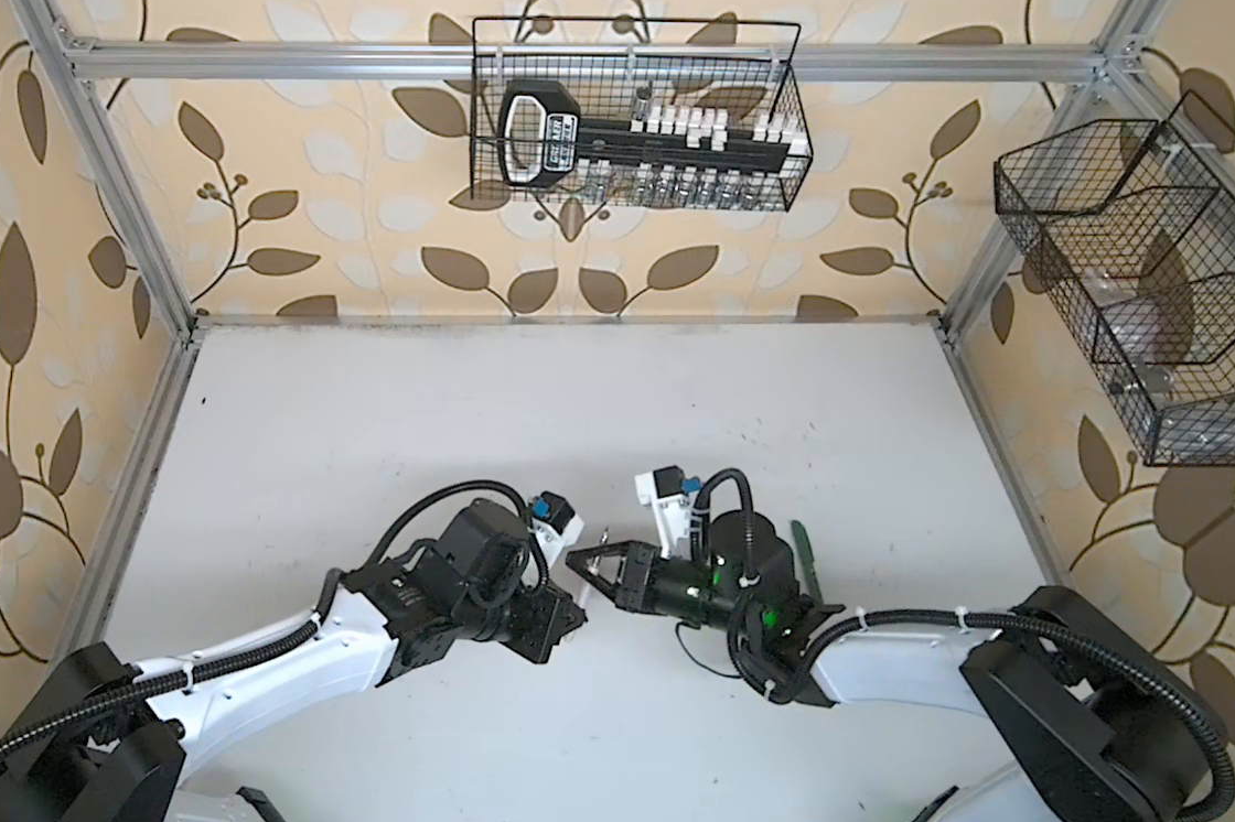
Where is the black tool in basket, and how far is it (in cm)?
(544, 141), 85.4 cm
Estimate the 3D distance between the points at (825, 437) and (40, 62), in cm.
106.2
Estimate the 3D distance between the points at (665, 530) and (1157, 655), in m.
0.574
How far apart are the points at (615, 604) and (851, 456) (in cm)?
47.9
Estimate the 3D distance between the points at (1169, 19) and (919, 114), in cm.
24.8
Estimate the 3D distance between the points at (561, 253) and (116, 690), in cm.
85.4
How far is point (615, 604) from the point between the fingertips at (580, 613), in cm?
7.0
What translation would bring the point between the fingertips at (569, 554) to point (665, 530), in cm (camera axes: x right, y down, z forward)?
9.0, -3.4, -5.6
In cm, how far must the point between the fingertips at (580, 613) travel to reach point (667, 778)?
18.7
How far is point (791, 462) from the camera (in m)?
1.070
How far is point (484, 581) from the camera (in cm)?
66.4
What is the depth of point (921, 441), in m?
1.092
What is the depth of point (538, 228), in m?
1.131
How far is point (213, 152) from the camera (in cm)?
104.8
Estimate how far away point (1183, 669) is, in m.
0.839
